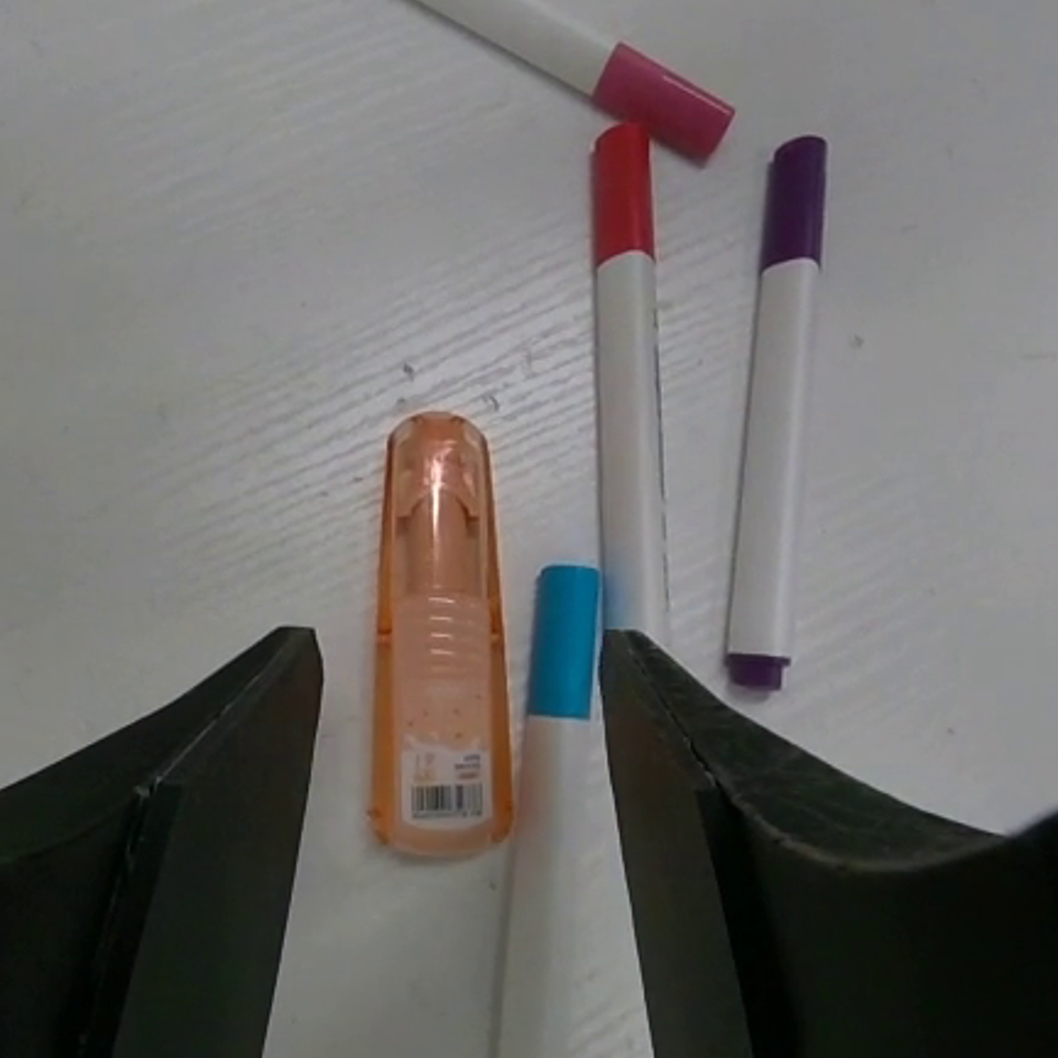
Q1. If I'm looking through this camera, how far away is the purple-capped pen at (x=794, y=199)? A rough figure will do.
A1. About 21 cm.

Q2. How much length does the purple-capped pen at (x=794, y=199) have? A rough figure will do.
A2. About 12 cm.

